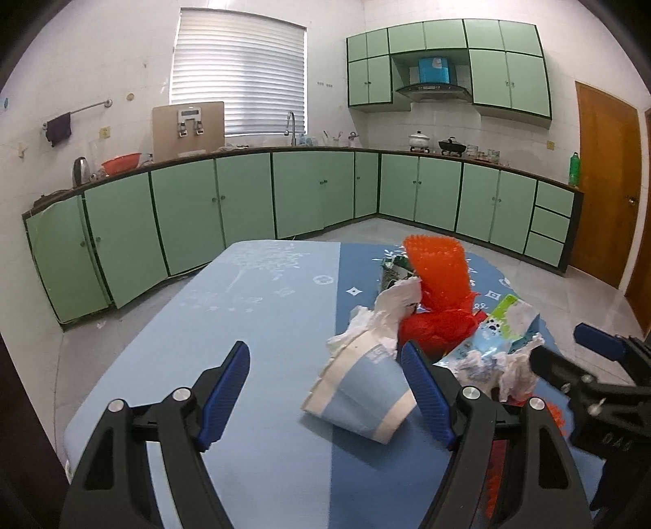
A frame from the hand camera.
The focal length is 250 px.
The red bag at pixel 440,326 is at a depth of 22 centimetres.
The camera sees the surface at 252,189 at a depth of 161 centimetres.
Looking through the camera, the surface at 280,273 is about 43 centimetres away.
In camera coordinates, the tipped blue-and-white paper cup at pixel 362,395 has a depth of 16 centimetres.
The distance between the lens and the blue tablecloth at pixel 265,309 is 34 centimetres.
